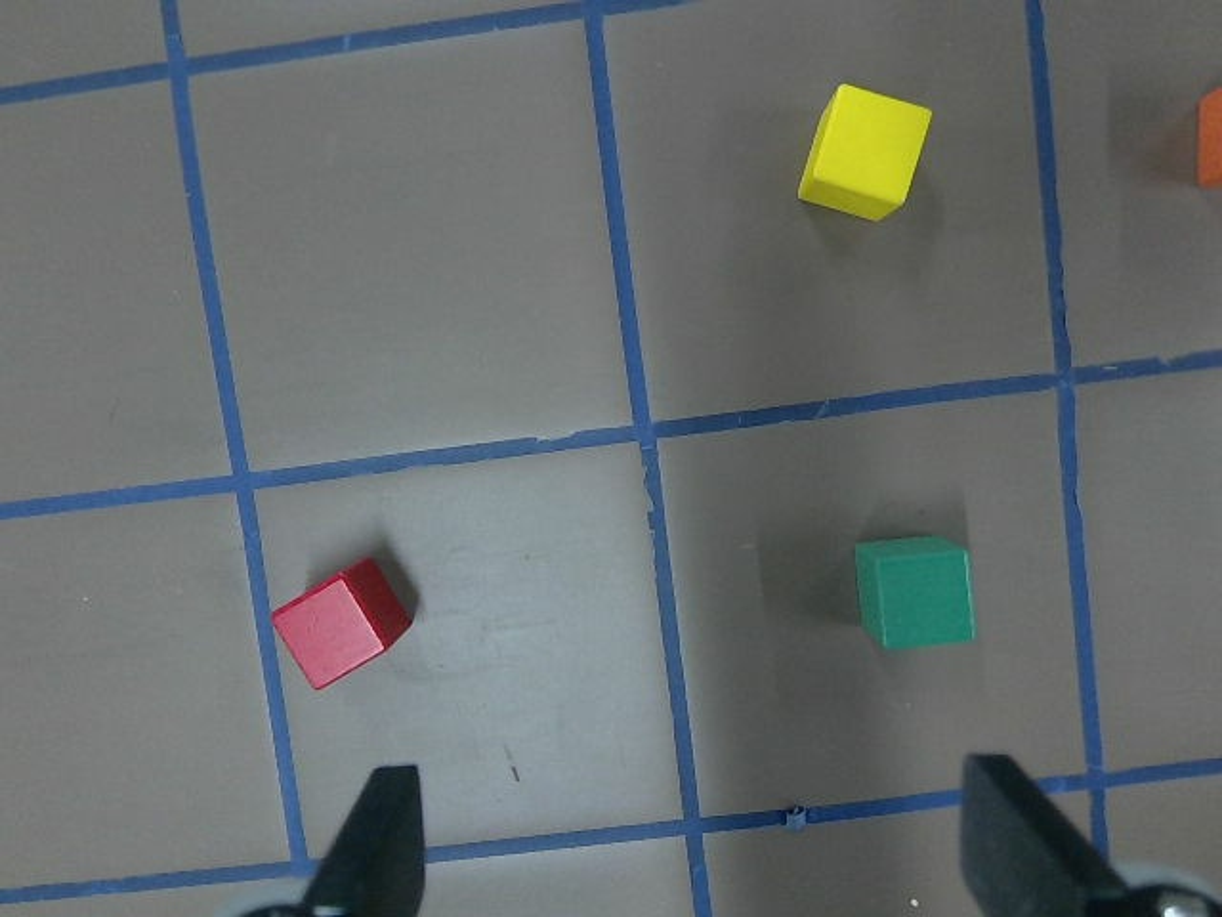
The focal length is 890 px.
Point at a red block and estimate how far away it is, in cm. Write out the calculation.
Position in the image: (346, 621)
Edge pixels: (292, 653), (392, 593)
Size in the image = √((392 - 292)² + (653 - 593)²) = 117 px
Real size ≈ 6.2 cm
Depth = focal length · real size / size in the image = 890 · 6.2 / 117 = 47.2 cm
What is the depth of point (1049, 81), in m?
0.482
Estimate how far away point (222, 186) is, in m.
0.497
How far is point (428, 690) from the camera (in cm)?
53.0
